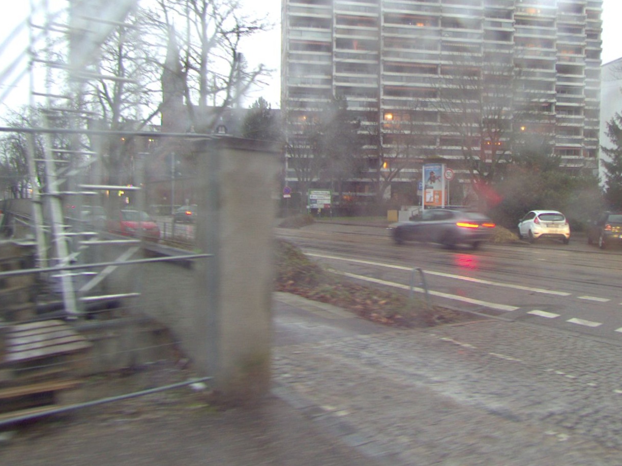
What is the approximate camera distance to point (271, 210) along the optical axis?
5685cm

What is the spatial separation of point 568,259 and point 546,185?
18.3 meters

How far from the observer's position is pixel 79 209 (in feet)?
30.9

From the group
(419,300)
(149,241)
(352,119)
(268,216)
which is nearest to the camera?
(149,241)

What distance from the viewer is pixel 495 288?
9868 millimetres

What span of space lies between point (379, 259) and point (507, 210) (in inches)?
742

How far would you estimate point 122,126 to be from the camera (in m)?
25.8

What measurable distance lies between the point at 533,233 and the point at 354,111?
42.7 metres

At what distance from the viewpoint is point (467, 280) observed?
36.2ft

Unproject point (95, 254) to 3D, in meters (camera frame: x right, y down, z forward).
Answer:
(-3.36, 0.31, 8.04)

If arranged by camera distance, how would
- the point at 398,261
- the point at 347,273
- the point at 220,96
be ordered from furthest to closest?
the point at 220,96
the point at 398,261
the point at 347,273

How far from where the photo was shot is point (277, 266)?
10.4 m

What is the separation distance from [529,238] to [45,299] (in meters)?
20.8

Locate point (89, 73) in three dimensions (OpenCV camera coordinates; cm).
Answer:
(-279, -194, 642)

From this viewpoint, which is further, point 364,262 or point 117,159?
point 117,159

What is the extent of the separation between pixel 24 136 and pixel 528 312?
27.4ft

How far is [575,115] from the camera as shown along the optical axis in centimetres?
6845

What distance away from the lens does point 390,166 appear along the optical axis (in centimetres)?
5917

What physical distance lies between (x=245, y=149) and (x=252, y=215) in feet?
54.5

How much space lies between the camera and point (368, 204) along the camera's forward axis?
5313 cm

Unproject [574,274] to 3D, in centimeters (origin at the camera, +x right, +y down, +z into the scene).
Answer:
(626, 94, 1159)

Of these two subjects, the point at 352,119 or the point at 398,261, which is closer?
the point at 398,261

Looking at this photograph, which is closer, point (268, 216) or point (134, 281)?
point (134, 281)
